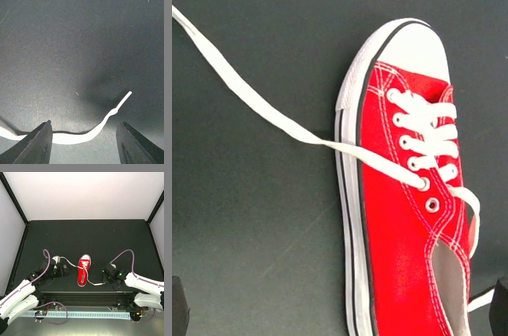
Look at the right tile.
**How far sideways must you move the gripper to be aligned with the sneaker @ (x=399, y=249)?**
Right 3.8 cm.

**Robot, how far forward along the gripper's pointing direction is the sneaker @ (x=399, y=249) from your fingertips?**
10.1 cm.

